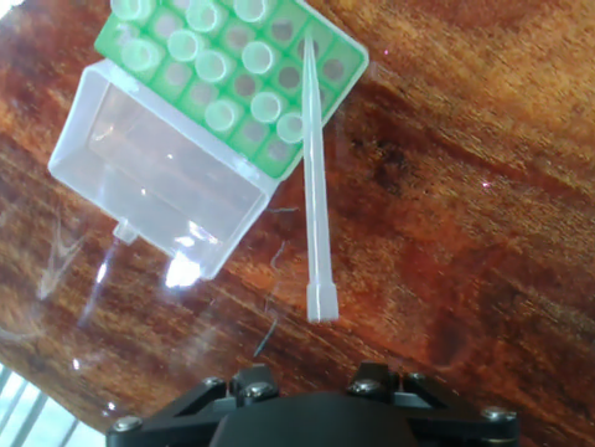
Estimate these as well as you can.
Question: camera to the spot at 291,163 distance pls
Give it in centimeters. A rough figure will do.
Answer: 31 centimeters

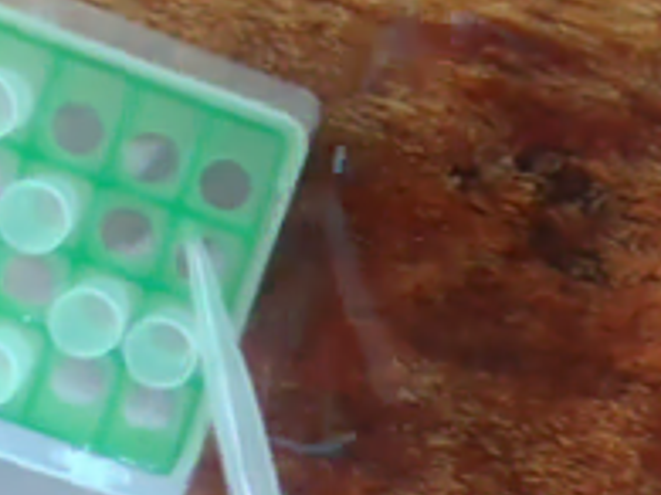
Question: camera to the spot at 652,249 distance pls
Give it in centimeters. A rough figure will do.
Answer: 47 centimeters

